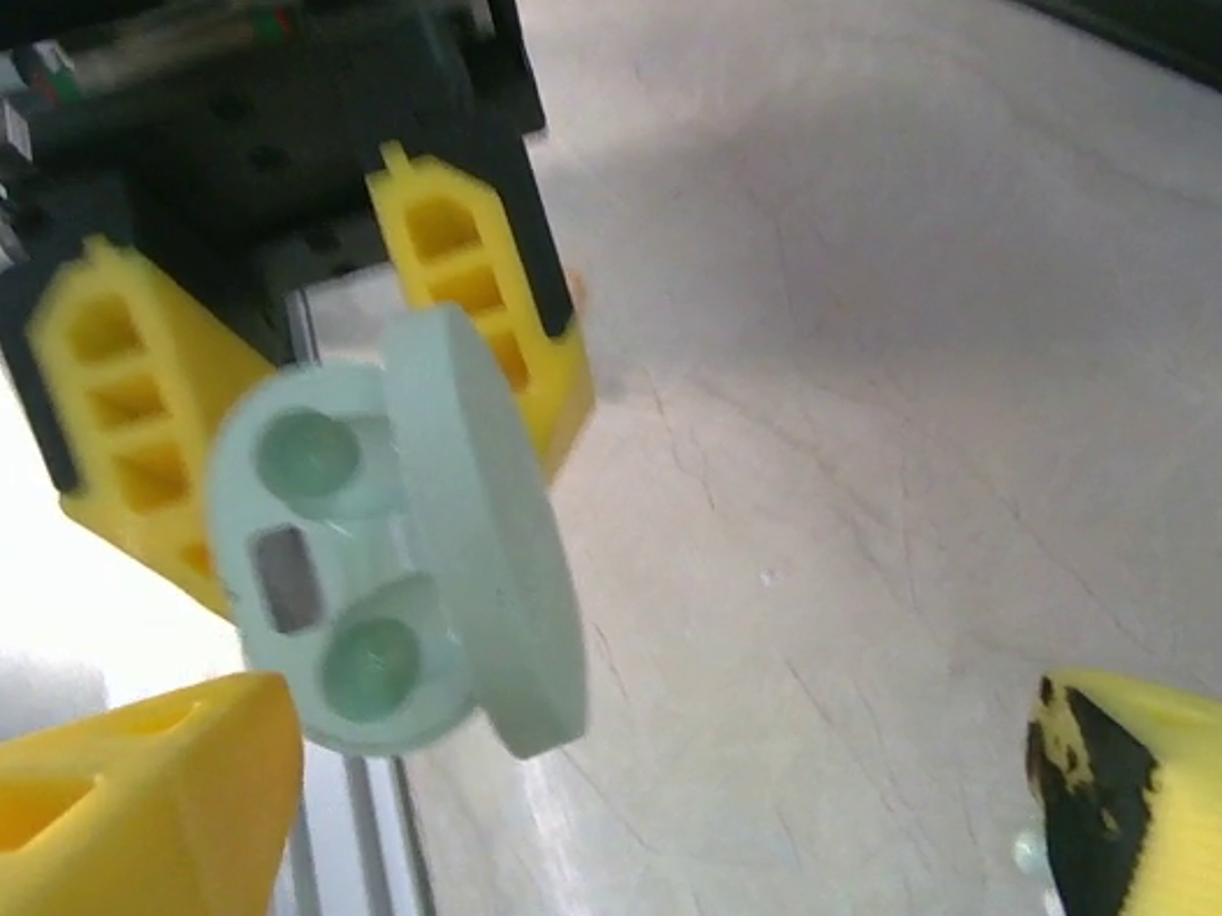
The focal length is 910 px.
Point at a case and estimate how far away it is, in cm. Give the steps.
Location: (381, 560)
Edges: (332, 362), (442, 736)
Span in pixels = sqrt((442 - 332)^2 + (736 - 362)^2) = 390 px
Physical span ≈ 5.7 cm
Depth = focal length * physical span / span in pixels = 910 * 5.7 / 390 = 13.3 cm
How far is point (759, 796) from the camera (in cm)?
31.6
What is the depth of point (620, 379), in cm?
40.7
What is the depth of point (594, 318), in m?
0.42
